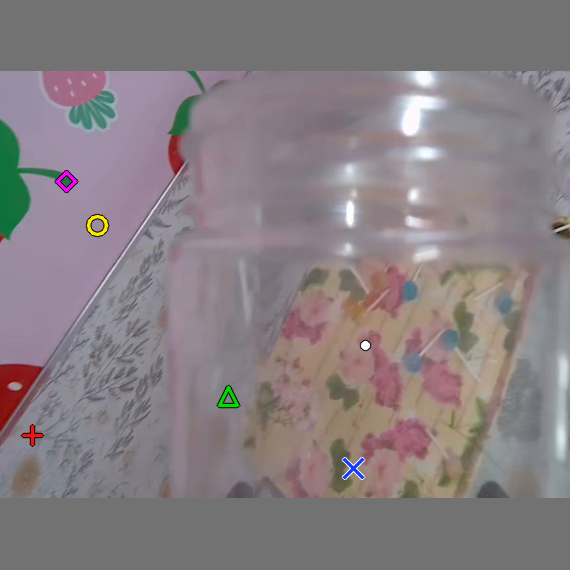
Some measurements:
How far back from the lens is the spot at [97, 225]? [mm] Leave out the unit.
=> 563
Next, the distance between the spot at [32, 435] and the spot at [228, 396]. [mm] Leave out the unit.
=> 586
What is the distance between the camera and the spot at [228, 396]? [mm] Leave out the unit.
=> 67
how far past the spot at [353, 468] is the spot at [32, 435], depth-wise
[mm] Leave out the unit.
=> 499
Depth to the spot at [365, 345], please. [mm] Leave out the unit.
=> 68
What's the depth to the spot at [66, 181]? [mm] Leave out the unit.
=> 525
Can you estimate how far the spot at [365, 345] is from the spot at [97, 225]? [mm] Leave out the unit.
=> 551
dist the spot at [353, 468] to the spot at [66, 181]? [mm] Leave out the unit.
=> 539
